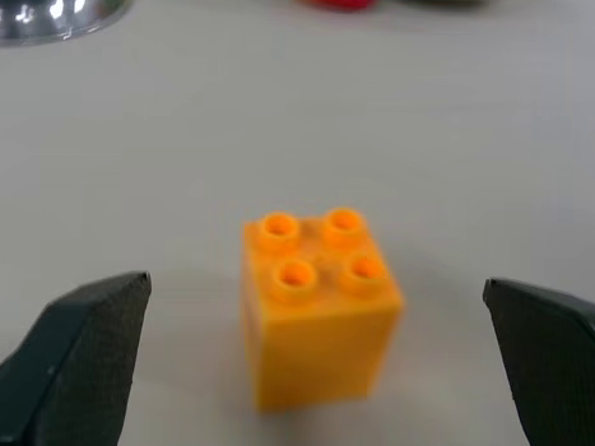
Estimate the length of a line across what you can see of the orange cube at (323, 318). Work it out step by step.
Actual size: about 4.9 cm
Edges: (314, 217), (331, 400)
Size in pixels = sqrt((331 - 314)^2 + (400 - 217)^2) = 184 px
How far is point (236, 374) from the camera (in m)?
0.134
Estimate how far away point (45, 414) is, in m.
0.059
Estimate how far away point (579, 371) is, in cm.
7.3
